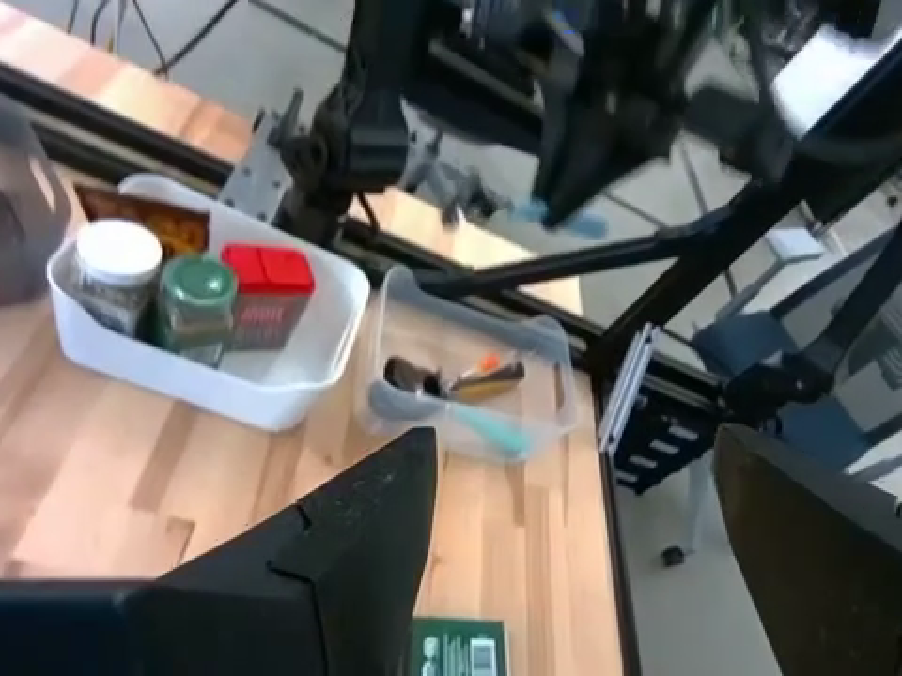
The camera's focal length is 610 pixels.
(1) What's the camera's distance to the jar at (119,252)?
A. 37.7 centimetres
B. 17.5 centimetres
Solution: A
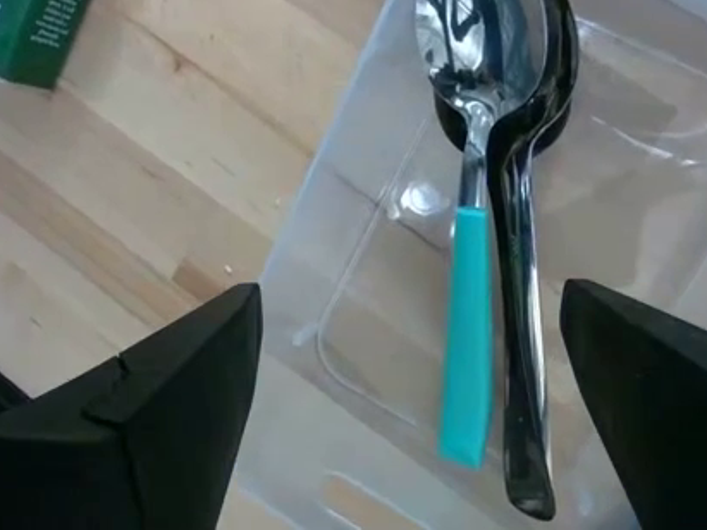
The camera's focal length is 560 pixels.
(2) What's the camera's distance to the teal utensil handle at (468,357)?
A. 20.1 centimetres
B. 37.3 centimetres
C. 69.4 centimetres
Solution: A
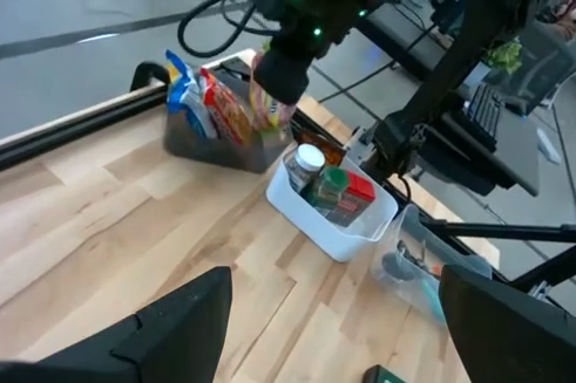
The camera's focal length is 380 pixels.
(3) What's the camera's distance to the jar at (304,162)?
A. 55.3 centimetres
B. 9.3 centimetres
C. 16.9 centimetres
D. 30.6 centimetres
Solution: A
